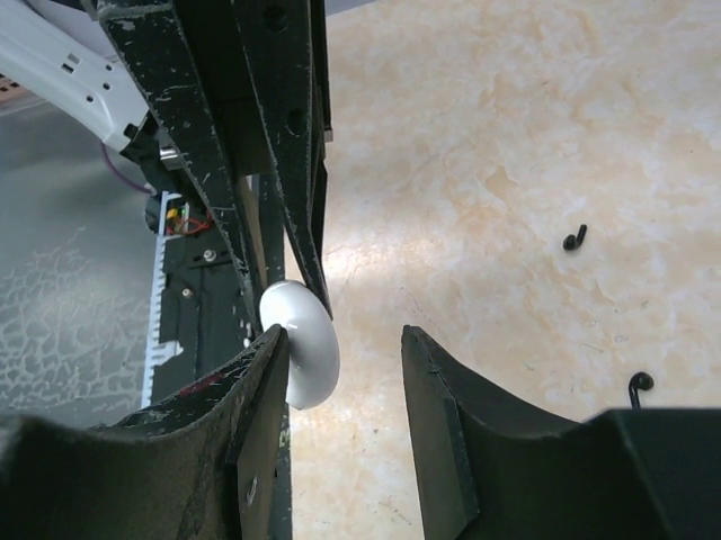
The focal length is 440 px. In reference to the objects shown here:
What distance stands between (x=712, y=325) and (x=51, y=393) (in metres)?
0.68

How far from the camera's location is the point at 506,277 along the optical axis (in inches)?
16.71

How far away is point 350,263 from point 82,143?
0.48m

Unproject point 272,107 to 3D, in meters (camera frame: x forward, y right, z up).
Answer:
(0.144, -0.029, 0.055)

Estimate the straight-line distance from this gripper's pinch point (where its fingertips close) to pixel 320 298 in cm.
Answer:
3.2

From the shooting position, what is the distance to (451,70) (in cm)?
52.9

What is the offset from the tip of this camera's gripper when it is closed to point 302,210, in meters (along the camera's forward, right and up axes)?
(0.012, -0.017, 0.043)

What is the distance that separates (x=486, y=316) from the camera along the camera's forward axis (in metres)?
0.42

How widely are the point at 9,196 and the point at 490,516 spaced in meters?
0.82

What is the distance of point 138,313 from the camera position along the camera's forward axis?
1.695 ft

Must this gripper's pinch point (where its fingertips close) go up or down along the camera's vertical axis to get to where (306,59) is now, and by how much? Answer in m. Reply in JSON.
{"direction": "up", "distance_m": 0.087}

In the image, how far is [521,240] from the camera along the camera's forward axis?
0.43 m

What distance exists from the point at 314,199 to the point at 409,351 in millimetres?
84

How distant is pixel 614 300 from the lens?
391mm

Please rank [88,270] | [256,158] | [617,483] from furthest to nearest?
1. [88,270]
2. [256,158]
3. [617,483]

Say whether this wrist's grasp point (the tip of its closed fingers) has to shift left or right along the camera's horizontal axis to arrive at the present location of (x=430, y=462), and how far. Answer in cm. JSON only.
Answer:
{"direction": "right", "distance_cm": 1.9}

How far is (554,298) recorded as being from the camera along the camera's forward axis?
0.41 meters

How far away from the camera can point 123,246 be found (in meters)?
0.56

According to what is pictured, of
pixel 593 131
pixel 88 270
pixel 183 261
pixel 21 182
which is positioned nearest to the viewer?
pixel 593 131

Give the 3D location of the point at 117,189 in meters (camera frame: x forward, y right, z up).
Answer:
(0.600, -0.332, 0.115)

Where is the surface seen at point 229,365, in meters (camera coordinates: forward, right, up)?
(0.105, -0.031, -0.022)

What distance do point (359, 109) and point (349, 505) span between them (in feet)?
1.44

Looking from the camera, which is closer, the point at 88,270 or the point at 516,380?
the point at 516,380

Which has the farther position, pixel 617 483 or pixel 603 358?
pixel 603 358

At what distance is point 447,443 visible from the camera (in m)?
0.08

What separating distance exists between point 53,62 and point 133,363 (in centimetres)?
30.7

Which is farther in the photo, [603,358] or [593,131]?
[593,131]
